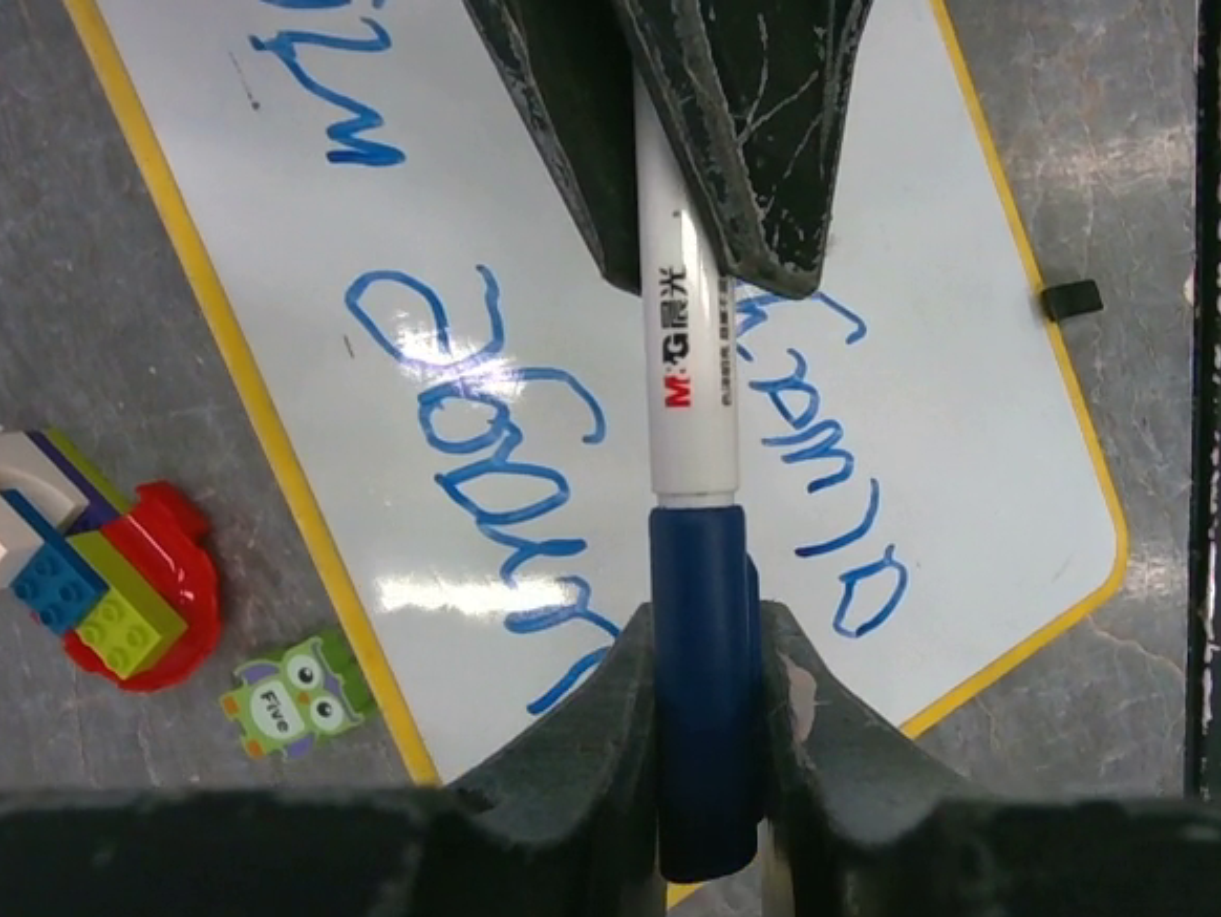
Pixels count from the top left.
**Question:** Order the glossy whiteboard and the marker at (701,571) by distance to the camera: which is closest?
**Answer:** The marker

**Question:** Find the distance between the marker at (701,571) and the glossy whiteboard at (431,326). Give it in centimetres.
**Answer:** ~16.8cm

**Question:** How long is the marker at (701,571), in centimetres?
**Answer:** ~7.4cm

